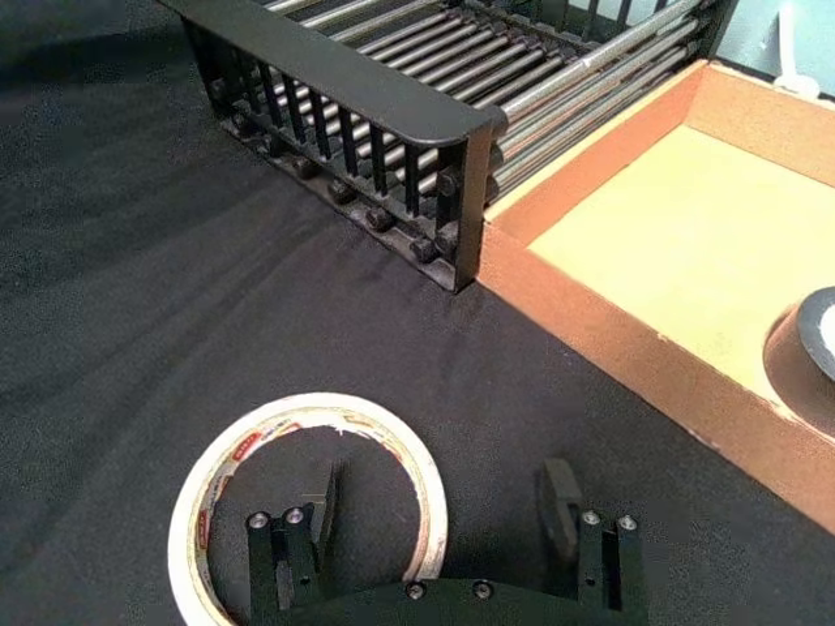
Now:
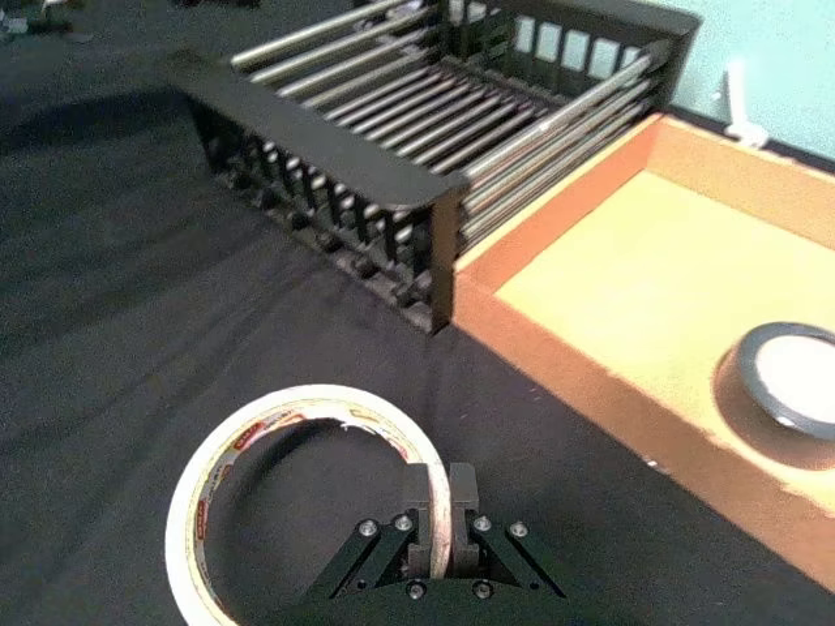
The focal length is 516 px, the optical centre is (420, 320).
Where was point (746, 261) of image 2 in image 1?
[798, 223]
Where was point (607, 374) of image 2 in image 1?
[655, 338]
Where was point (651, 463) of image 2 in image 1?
[697, 437]
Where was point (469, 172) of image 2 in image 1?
[505, 109]
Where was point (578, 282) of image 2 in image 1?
[613, 241]
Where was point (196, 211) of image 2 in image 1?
[198, 158]
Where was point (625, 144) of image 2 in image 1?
[669, 90]
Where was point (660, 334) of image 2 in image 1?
[704, 298]
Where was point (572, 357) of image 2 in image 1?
[614, 318]
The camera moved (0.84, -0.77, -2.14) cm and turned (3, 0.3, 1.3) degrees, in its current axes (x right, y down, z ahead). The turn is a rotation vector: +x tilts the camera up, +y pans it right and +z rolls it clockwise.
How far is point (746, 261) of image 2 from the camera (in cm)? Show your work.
Match in image 1: (798, 223)
Lens distortion: small
Without the rotation = (798, 223) rotated by (-3, -0.3, -1.3) degrees = (789, 243)
Disparity in x = 789 - 746 = 43 px
Pixels from centre = 789 - 420 = 369 px
Depth = (focal length × move right - pixels from centre × move ahead) / disparity = (516 × 0.84 - 369 × (-2.14)) / 43 = (433.44 - (-789.66)) / 43 = 1223.1 / 43 = 28.4 cm
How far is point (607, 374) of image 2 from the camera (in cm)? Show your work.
Match in image 1: (655, 338)
Lens distortion: small
Without the rotation = (655, 338) rotated by (-3, -0.3, -1.3) degrees = (653, 360)
Disparity in x = 653 - 607 = 46 px
Pixels from centre = 653 - 420 = 233 px
Depth = (focal length × move right - pixels from centre × move ahead) / disparity = (516 × 0.84 - 233 × (-2.14)) / 46 = (433.44 - (-498.62)) / 46 = 932.06 / 46 = 20.3 cm
